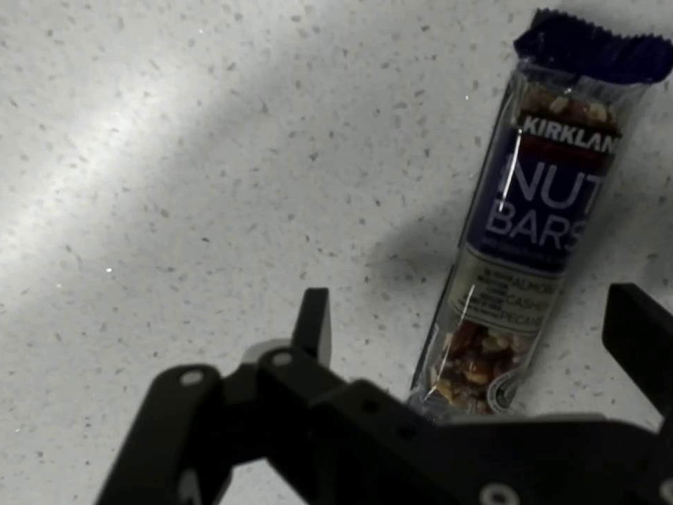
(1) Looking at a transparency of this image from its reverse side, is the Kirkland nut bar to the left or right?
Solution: Left.
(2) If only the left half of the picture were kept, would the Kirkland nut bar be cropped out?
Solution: Yes.
